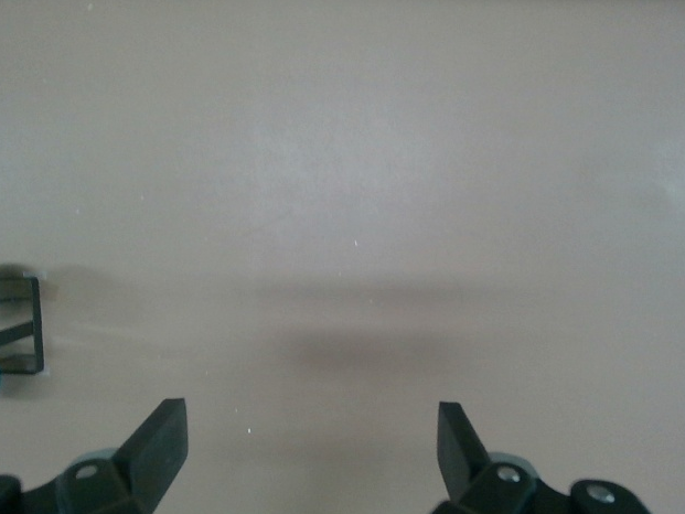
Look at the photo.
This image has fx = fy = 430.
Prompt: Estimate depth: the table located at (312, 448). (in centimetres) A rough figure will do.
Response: From the viewpoint of this photo, the table located at (312, 448) is 59 centimeters away.

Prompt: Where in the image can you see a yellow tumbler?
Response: I'd need a view that shows the yellow tumbler, and this one doesn't.

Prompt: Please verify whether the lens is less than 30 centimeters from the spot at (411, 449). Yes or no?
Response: no

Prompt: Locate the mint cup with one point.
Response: I can't tell, because I don't see any mint cup.

